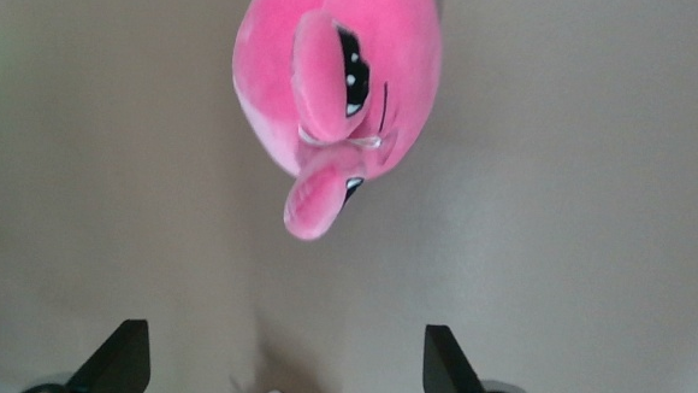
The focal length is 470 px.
From the wrist cam's point of view, where is the pink toy at (338, 51) relative to the gripper's aim, horizontally and vertically (inches)?
0.8 inches to the right; 4.7 inches up

How far ahead of the fingertips, along the gripper's axis, is the pink toy at (338, 51) (inches)?
about 3.2 inches

